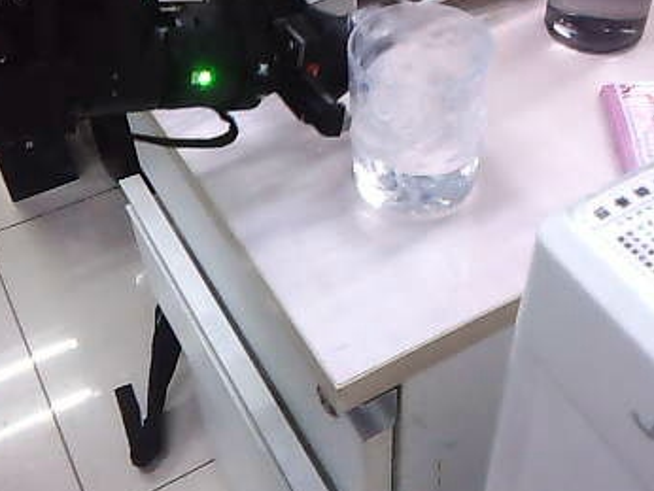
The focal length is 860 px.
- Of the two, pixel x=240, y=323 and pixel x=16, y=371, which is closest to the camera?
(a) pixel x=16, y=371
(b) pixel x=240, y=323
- (b)
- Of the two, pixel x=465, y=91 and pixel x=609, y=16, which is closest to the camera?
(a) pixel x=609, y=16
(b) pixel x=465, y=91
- (b)
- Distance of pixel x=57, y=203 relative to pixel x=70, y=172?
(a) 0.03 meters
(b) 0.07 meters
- (b)
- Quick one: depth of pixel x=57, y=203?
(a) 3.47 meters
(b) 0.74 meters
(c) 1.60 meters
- (c)
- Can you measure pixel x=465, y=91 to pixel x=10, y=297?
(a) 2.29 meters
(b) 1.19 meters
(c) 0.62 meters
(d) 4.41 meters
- (b)
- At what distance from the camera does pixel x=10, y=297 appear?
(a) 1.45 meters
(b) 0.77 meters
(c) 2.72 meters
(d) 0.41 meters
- (a)
